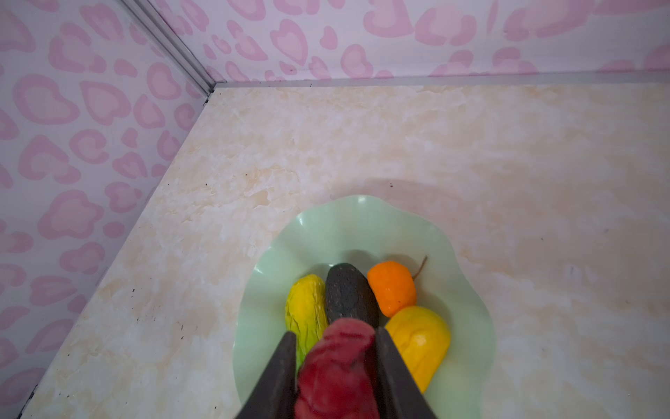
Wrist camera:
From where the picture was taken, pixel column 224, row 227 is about 0.375 m away.
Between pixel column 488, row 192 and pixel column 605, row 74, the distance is 0.200 m.
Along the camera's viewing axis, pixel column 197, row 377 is 0.295 m out.
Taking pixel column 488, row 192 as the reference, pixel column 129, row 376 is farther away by 0.066 m.
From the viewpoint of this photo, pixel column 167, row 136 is 0.554 m away.
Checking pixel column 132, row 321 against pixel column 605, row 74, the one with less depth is pixel column 605, row 74.
